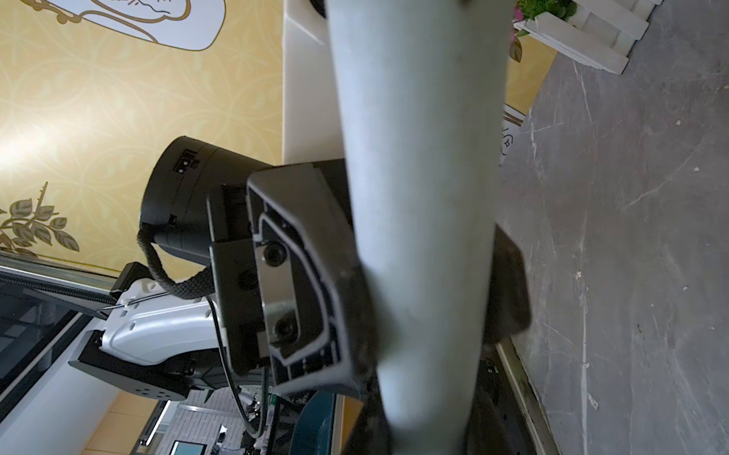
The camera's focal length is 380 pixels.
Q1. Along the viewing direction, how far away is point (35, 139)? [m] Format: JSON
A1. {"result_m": 0.665}

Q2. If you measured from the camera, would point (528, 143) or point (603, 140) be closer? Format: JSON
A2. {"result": "point (603, 140)"}

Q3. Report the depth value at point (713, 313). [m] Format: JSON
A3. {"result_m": 0.232}

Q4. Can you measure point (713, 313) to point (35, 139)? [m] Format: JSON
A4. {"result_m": 0.875}

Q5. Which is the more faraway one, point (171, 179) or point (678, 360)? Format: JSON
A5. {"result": "point (678, 360)"}

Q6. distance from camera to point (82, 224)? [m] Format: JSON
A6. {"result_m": 0.738}

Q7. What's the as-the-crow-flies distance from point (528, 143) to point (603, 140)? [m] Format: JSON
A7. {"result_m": 0.144}

